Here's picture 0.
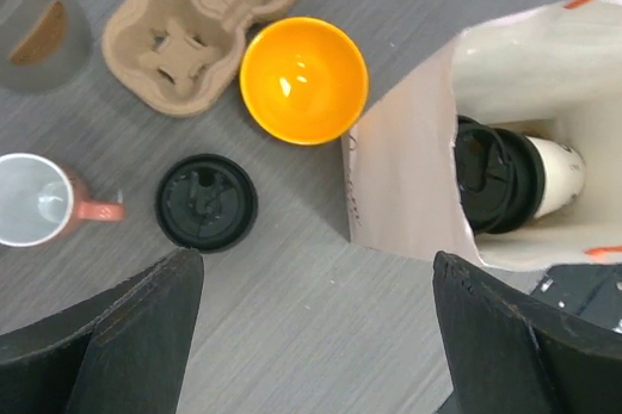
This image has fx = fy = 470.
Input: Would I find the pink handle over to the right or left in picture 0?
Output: left
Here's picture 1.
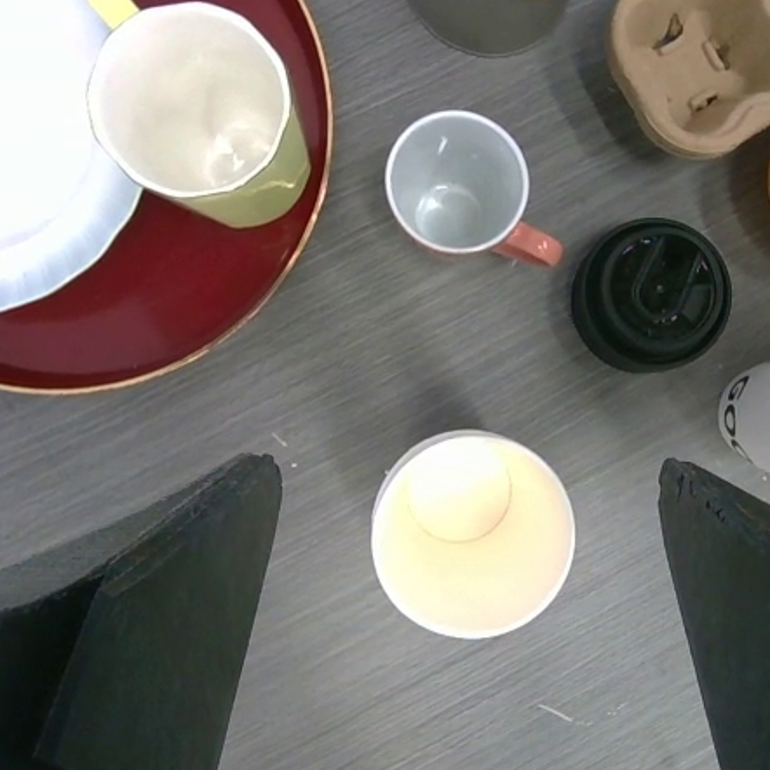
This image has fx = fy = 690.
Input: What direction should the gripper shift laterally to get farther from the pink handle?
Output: left
